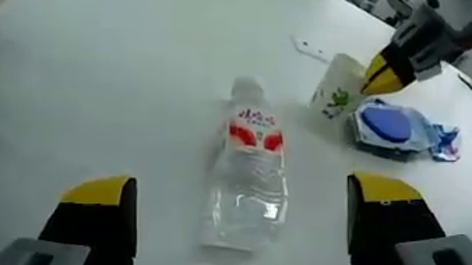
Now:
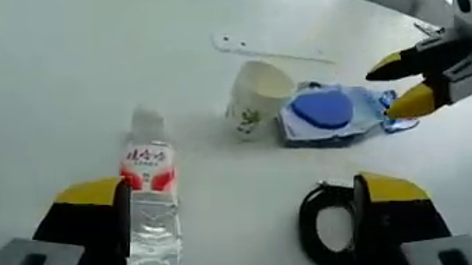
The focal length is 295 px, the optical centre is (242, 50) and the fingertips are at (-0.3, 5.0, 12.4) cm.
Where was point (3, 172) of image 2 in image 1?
[76, 111]
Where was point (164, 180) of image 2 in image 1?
[275, 141]
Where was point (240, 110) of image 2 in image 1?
[330, 90]
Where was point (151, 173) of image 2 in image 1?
[264, 133]
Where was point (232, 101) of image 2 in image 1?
[323, 81]
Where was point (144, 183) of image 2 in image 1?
[257, 141]
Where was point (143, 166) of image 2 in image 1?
[256, 125]
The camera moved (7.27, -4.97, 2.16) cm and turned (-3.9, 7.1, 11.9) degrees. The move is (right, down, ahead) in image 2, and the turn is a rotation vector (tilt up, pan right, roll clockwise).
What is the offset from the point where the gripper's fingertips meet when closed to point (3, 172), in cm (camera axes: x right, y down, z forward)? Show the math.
Match in image 1: (76, 111)
Lens distortion: too large to triangulate
Depth by eye ≈ 19.3 cm
Right of the camera ≈ -22.8 cm
Down from the camera ≈ 11.7 cm
Offset = (right, down, depth) − fingertips = (-22.8, 11.7, 19.3) − (-0.3, 5.0, 12.4) = (-22.5, 6.7, 6.9) cm
If I closed now, would that point be between the fingertips? no
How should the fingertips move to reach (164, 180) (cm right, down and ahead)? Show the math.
Match in image 1: (275, 141)
Lens distortion: too large to triangulate
Depth by eye ≈ 21.2 cm
Right of the camera ≈ -6.2 cm
Down from the camera ≈ 10.4 cm
Offset = (right, down, depth) − fingertips = (-6.2, 10.4, 21.2) − (-0.3, 5.0, 12.4) = (-5.9, 5.4, 8.8) cm
If I closed now, would that point be between the fingertips? no
